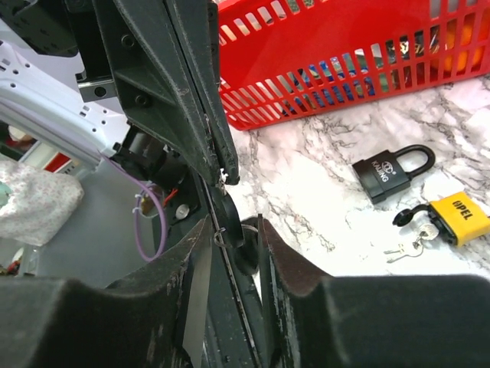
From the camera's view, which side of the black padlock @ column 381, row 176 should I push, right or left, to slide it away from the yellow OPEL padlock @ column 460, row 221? right
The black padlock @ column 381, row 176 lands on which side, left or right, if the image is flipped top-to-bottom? right
